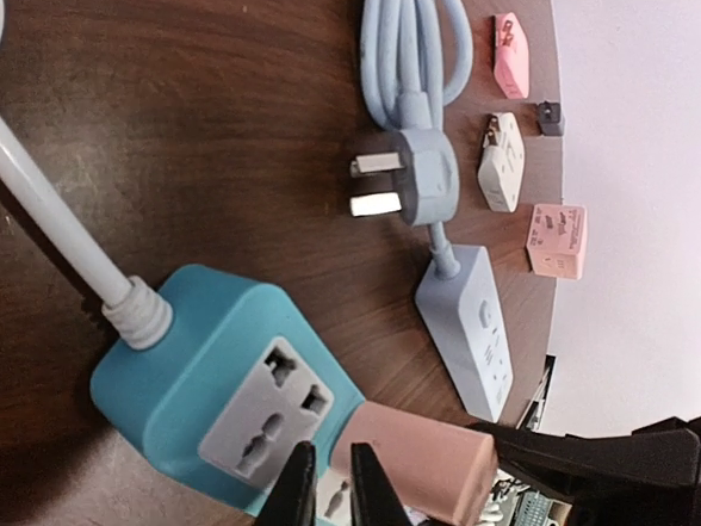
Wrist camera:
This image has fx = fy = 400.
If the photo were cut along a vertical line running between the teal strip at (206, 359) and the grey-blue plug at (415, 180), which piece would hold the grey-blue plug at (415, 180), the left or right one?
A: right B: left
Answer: A
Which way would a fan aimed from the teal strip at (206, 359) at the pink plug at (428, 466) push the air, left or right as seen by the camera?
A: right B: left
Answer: A
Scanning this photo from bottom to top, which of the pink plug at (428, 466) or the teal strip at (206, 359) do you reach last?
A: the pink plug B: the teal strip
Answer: B
